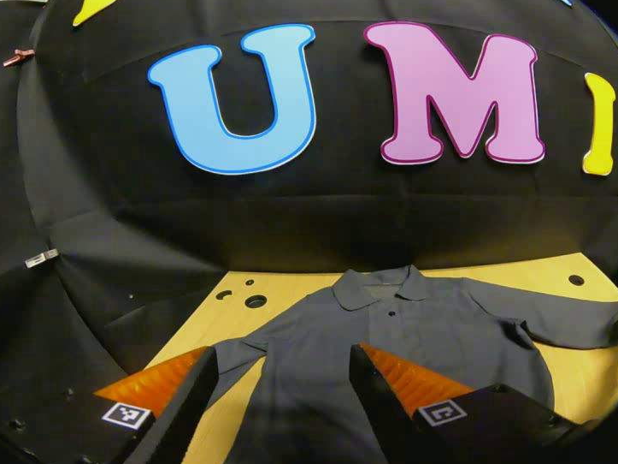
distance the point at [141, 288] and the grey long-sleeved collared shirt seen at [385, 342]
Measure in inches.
26.7
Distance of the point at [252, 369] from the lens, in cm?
41.4
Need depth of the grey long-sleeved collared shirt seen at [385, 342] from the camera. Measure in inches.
16.9
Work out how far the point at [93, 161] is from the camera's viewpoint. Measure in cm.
54.0
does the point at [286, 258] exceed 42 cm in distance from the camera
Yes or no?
Yes
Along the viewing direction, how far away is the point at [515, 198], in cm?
43.9
